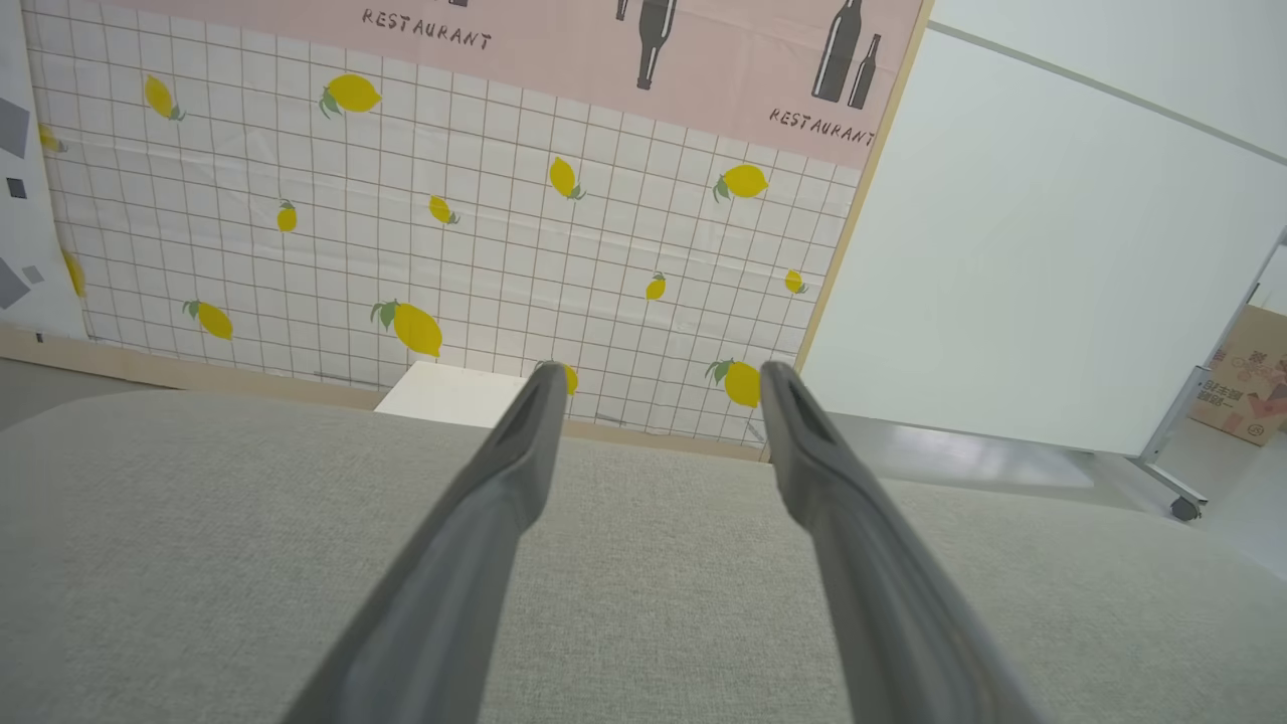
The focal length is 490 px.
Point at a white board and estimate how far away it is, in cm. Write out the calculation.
Position in the image: (1070, 224)
Edge pixels: (994, 434), (1117, 99)
Size in pixels = √((1117 − 994)² + (434 − 99)²) = 357 px
True size ≈ 79.2 cm
Depth = focal length × true size ÷ size in pixels = 490 × 79.2 ÷ 357 = 108.7 cm
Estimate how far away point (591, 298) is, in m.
0.844
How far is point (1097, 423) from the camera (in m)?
1.257
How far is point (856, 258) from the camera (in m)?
1.033
